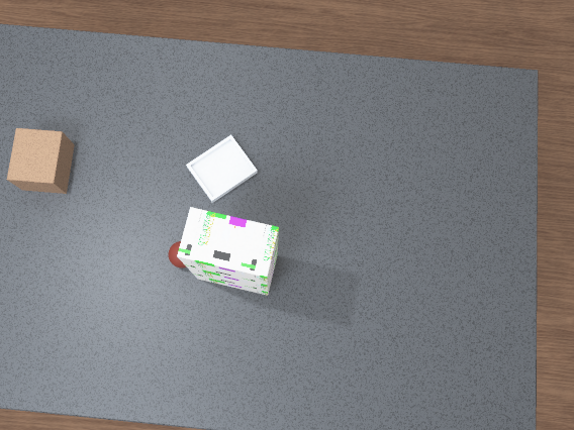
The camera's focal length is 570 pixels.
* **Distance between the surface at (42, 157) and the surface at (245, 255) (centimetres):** 37.4 cm
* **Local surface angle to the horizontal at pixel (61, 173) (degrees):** 90 degrees
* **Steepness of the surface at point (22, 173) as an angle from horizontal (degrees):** 0 degrees
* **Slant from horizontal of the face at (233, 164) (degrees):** 0 degrees
